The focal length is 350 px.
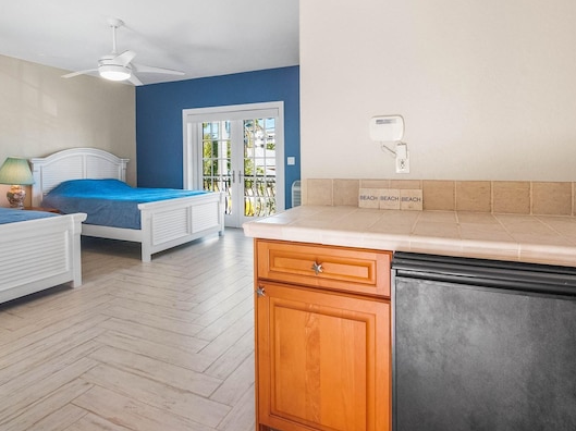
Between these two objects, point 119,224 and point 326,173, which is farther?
point 119,224

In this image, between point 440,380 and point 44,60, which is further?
point 44,60

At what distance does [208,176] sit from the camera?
6300 mm

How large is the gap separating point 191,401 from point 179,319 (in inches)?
36.9

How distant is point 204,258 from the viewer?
4.17 m

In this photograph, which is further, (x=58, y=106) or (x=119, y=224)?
(x=58, y=106)

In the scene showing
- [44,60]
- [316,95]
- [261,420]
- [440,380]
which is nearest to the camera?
[440,380]

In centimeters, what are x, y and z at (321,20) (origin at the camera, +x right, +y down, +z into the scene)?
(18, -101, 179)

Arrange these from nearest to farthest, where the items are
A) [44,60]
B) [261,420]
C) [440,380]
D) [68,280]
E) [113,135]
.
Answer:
[440,380] < [261,420] < [68,280] < [44,60] < [113,135]

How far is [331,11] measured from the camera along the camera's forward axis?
1.77 meters

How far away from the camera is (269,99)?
17.9ft

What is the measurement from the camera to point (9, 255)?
264 cm

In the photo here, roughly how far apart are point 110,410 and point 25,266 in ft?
5.75

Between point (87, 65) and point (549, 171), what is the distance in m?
5.66

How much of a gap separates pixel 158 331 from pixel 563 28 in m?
2.69

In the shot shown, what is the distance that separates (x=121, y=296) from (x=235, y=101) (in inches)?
148

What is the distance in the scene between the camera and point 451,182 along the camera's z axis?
1594mm

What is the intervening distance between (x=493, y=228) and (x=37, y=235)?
3160 mm

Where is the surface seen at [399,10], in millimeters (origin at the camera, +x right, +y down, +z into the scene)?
(528, -977, 1641)

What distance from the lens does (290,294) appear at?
1.27 m

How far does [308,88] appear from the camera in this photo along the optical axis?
1.86 m

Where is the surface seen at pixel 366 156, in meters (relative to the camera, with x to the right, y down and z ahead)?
(0.39, -0.30, 1.76)

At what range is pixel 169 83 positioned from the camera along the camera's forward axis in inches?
240
